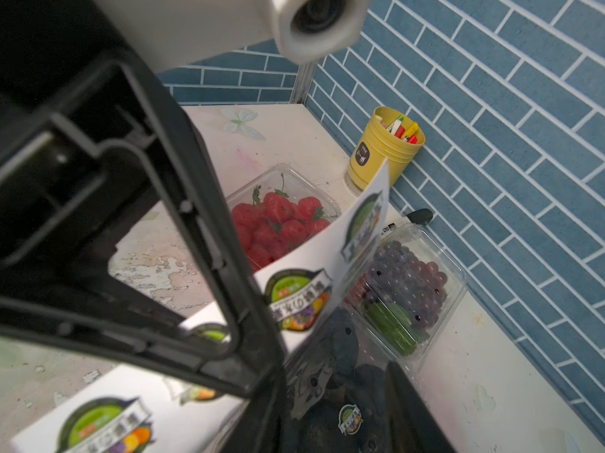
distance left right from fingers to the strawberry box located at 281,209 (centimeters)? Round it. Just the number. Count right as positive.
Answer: -7
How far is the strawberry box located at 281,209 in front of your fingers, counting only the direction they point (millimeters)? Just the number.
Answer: 317
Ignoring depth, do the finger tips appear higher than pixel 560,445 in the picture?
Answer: yes
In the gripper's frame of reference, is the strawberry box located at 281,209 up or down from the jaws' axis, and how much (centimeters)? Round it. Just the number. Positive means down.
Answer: 9
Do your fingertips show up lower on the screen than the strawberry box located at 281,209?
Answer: yes
